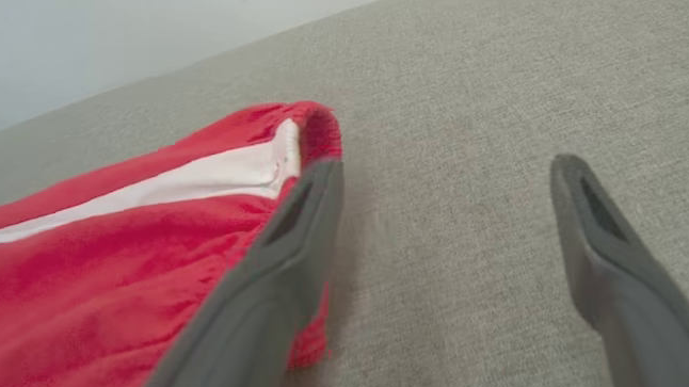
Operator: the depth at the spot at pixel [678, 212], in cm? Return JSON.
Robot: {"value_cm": 15.9}
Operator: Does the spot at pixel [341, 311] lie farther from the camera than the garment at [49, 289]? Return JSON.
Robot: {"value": false}
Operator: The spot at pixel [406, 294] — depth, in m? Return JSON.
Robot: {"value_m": 0.177}
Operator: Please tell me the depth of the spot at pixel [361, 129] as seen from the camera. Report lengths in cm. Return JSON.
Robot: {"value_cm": 25.2}
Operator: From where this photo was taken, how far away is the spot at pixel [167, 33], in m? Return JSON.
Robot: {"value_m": 0.576}
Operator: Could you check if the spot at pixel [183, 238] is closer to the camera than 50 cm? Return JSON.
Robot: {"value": true}
